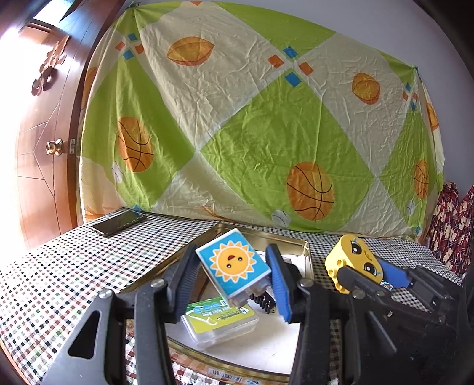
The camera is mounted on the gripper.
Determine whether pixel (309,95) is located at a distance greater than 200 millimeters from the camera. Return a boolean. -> true
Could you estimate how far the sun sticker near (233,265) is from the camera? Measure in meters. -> ~0.101 meters
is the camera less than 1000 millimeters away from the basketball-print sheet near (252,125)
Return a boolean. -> true
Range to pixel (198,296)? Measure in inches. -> ~8.3 inches
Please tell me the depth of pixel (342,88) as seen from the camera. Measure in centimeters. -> ~38.6 centimeters
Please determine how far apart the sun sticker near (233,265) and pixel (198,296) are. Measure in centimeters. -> ~14.7 centimeters
